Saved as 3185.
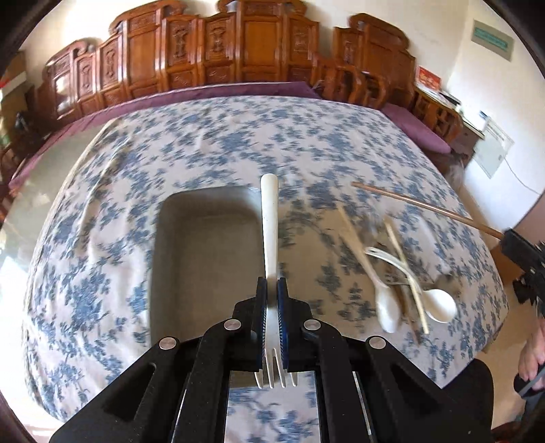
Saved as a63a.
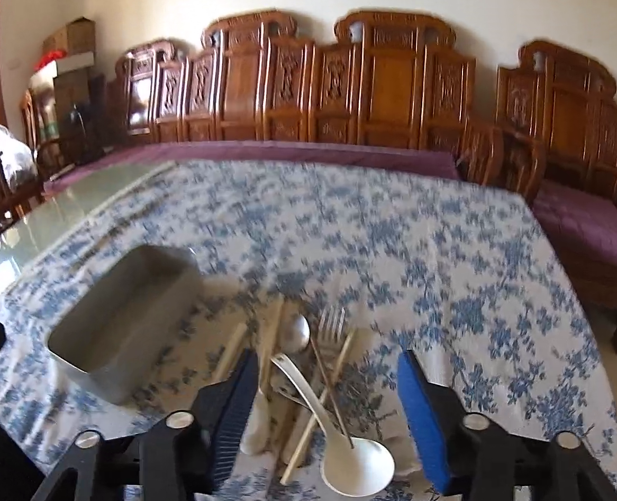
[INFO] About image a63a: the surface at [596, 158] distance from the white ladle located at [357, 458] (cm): 157.2
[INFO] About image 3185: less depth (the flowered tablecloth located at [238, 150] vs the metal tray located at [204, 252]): metal tray
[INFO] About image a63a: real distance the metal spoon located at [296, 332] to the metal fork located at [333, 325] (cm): 4.1
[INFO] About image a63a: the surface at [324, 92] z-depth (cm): 133.0
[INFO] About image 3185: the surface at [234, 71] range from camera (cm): 93.8
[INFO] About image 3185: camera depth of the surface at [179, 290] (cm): 21.7
